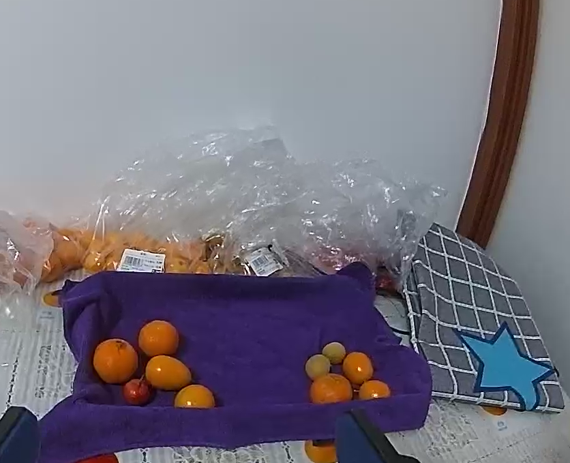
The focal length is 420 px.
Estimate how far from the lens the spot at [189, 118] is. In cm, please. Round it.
58

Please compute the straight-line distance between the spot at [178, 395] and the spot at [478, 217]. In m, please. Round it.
0.71

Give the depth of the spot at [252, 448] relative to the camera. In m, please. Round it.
0.33

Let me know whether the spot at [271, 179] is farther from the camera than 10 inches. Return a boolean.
True

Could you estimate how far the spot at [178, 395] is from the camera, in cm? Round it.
33

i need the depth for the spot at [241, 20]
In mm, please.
546

